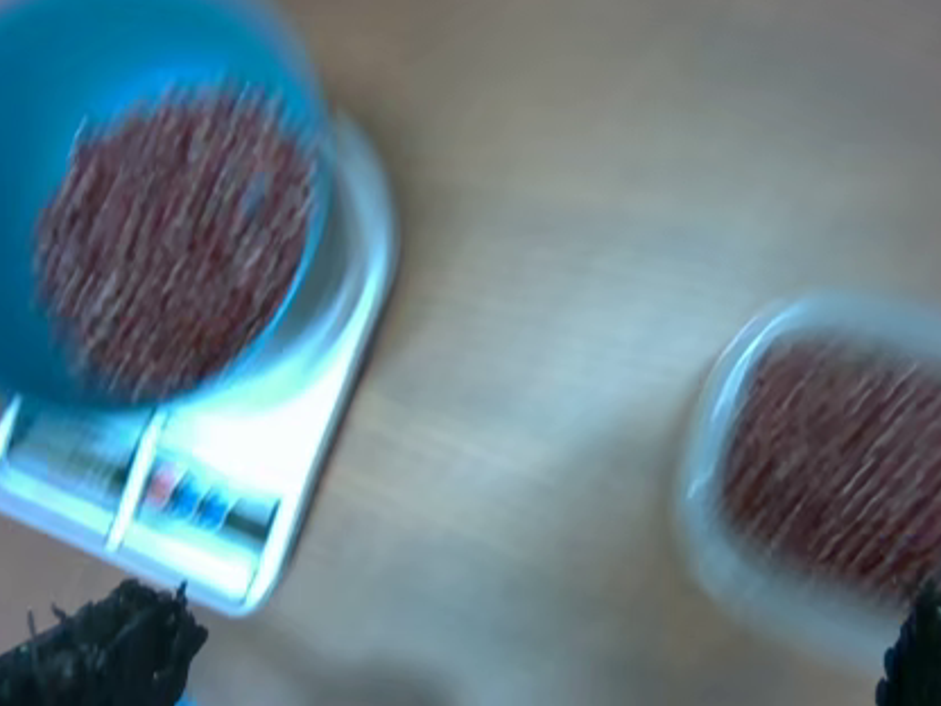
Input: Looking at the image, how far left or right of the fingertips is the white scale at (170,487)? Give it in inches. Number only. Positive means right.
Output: -6.9
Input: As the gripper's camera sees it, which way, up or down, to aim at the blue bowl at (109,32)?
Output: up
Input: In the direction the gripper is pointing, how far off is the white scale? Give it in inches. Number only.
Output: 8.2
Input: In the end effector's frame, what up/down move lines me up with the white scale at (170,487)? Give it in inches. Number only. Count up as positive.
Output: -4.8
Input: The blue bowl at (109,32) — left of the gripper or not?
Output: Yes
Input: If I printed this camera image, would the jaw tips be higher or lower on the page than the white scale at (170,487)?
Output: Lower
